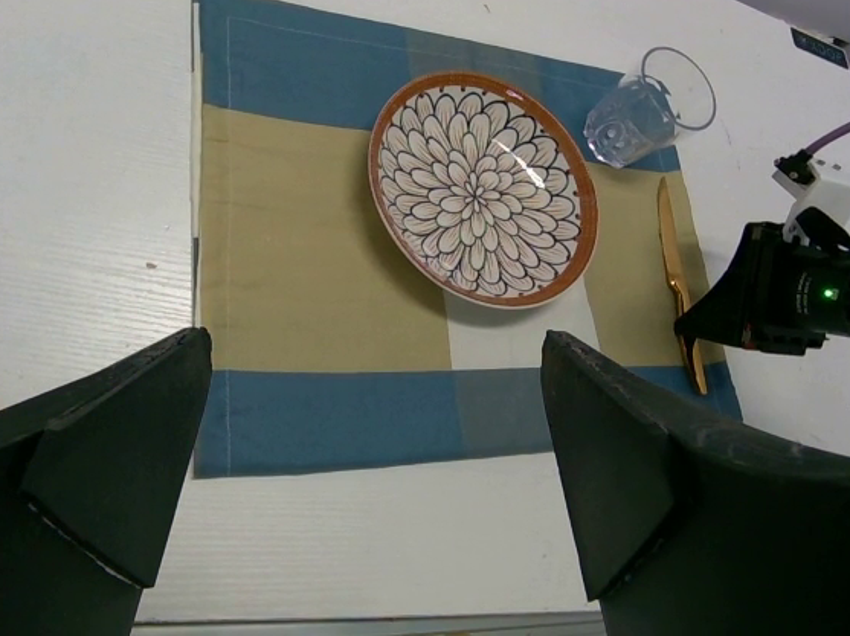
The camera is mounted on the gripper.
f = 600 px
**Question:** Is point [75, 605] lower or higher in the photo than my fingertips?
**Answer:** lower

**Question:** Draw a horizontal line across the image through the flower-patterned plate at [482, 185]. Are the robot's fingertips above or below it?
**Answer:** below

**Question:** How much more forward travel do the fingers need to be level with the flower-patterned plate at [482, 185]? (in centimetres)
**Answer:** 29.9 centimetres

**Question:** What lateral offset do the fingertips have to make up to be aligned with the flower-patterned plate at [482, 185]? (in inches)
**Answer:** right 3.1 inches

